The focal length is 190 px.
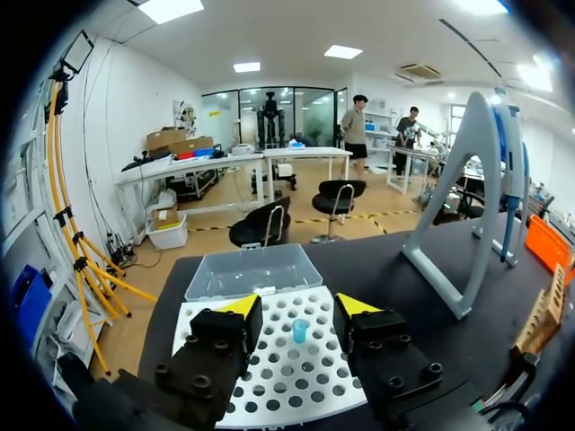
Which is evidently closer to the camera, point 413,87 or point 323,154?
point 323,154

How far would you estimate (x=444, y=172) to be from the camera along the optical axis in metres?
0.190

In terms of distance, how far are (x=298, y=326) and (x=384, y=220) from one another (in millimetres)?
2160

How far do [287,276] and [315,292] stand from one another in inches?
3.16

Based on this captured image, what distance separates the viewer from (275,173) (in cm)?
301.8

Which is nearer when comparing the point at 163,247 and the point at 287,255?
the point at 287,255

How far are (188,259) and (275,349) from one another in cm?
25.0

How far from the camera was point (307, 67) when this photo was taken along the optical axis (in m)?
3.512

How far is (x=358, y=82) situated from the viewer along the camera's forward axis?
3498 millimetres

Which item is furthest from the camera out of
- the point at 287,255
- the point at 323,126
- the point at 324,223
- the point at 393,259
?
the point at 323,126

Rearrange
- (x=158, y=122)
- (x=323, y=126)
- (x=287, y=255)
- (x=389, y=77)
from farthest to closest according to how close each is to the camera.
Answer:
(x=323, y=126)
(x=389, y=77)
(x=158, y=122)
(x=287, y=255)

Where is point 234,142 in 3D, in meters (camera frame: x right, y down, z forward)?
(-1.842, -2.451, 5.085)

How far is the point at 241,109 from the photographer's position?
15.268 ft

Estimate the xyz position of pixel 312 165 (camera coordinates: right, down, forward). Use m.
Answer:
(0.378, -1.478, 4.607)

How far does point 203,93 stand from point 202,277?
6.144m

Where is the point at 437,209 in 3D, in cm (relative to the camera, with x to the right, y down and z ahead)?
(20.2, -2.2, 22.0)

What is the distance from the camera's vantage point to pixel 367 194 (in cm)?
277.5

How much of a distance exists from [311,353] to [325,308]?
45 millimetres

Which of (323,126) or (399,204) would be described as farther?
(323,126)

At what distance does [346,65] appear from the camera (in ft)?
10.407

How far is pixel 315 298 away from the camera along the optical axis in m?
0.150

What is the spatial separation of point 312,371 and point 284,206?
0.961 metres

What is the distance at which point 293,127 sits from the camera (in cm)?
517.4
